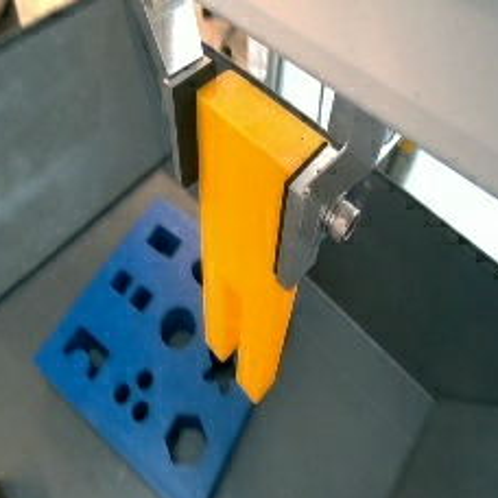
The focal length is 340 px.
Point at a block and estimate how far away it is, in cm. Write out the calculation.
Position in the image: (132, 357)
Edge pixels: (96, 277), (244, 425)
Size in pixels = sqrt((244 - 96)^2 + (425 - 277)^2) = 209 px
Actual size: about 22.8 cm
Distance = focal length * actual size / size in pixels = 340 * 22.8 / 209 = 37.1 cm
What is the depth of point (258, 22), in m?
0.08
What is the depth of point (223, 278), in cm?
18.9
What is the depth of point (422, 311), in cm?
39.3
